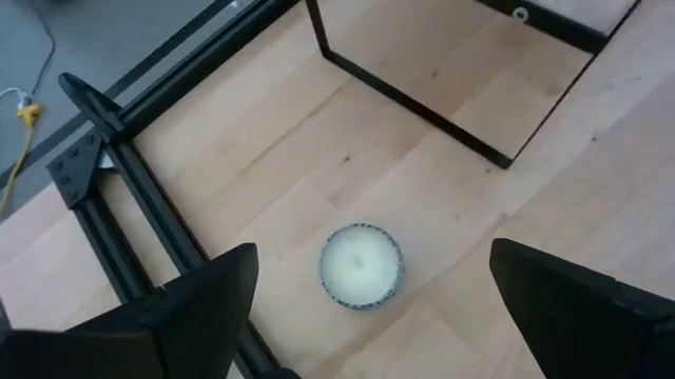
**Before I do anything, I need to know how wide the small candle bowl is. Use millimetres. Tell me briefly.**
Probably around 62 mm.

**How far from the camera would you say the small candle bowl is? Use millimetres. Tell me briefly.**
251 mm from the camera.

